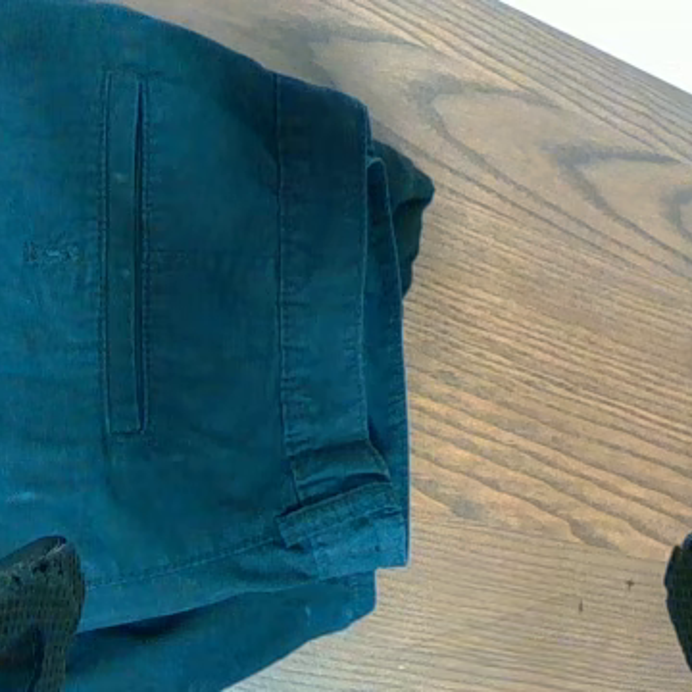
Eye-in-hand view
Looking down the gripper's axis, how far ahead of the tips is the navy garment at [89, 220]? 0.161 m
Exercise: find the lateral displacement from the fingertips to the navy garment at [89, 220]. Left 0.109 m
